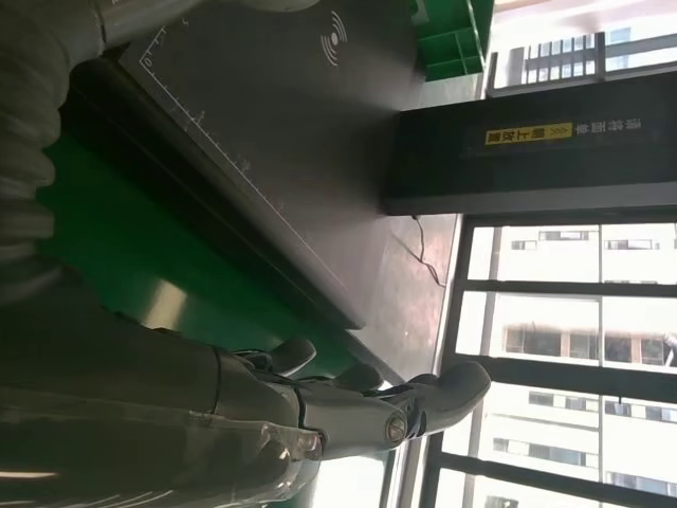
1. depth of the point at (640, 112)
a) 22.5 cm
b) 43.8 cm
b) 43.8 cm
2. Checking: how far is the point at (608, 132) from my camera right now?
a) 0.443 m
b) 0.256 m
a) 0.443 m
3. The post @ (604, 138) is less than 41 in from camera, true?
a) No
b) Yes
b) Yes
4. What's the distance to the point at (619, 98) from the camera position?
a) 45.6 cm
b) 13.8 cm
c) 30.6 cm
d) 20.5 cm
a) 45.6 cm
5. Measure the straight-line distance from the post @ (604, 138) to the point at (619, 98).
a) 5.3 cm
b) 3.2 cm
a) 5.3 cm
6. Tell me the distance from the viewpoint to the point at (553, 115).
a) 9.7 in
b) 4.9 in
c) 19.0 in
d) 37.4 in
c) 19.0 in
